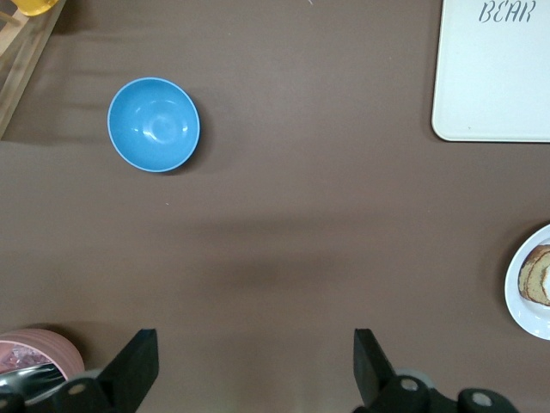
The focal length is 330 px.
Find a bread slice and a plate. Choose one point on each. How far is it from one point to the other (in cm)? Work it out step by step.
Bread slice: pixel (534, 283), depth ≈ 55.2 cm
Plate: pixel (529, 314), depth ≈ 58.1 cm
Gap across the image ≈ 6.3 cm
Depth gap = 58.1 - 55.2 = 2.9 cm
Straight-line distance = √(gap across the image² + depth gap²) = √(6.3² + 2.9²) = 6.9 cm
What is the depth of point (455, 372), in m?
0.619
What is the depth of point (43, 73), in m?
0.519
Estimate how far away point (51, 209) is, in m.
0.559
